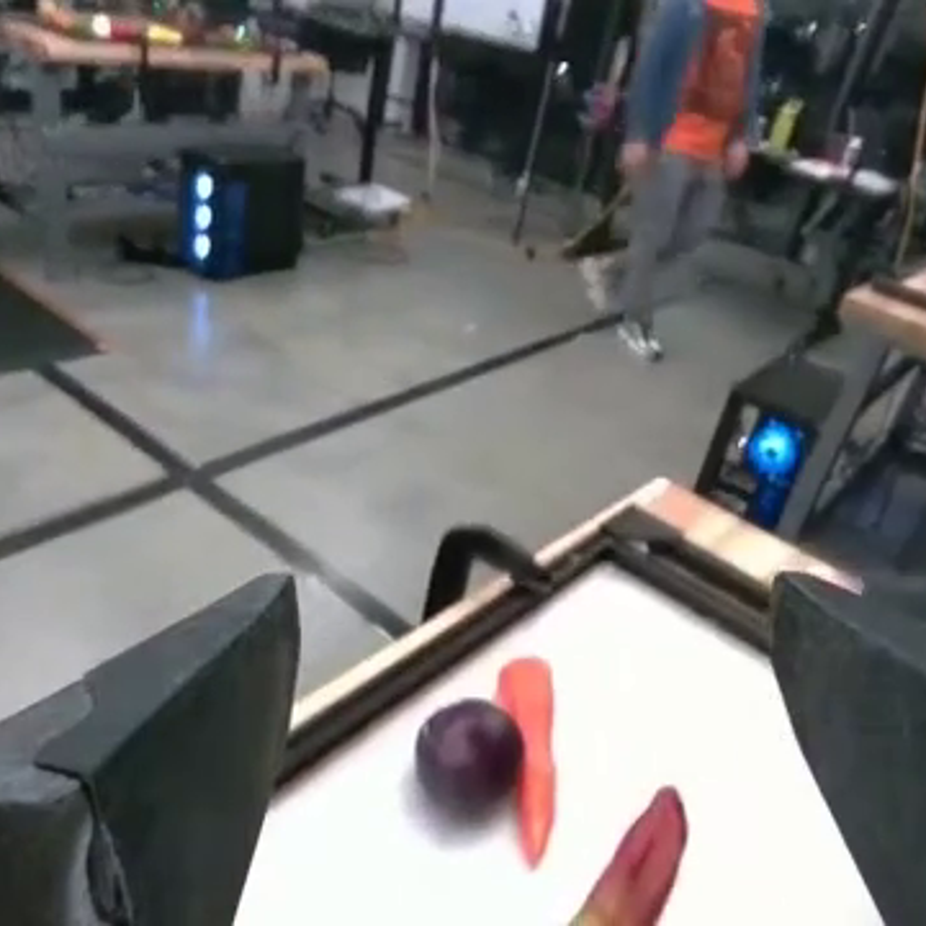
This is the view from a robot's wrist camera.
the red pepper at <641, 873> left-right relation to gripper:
Right
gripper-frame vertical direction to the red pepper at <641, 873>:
Down
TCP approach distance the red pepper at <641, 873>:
27 centimetres
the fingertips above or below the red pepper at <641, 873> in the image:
Above
